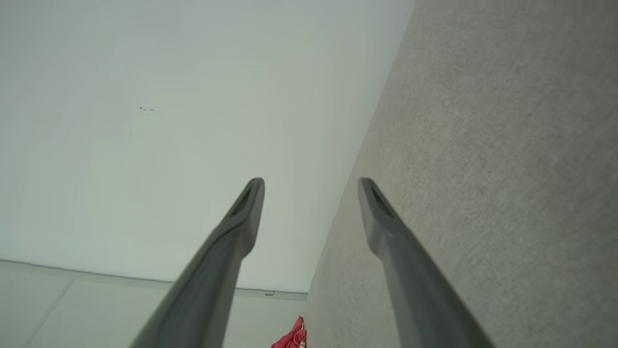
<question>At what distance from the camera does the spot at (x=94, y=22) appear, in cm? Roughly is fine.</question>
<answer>approx. 49 centimeters</answer>
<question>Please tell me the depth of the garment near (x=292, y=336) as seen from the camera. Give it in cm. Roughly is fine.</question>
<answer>approx. 63 centimeters</answer>
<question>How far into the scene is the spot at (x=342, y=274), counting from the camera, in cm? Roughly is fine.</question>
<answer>approx. 40 centimeters</answer>
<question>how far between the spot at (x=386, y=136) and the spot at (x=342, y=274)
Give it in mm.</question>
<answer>approx. 240 millimeters</answer>
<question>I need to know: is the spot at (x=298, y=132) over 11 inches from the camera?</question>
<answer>yes</answer>
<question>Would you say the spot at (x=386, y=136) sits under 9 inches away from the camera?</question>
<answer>no</answer>
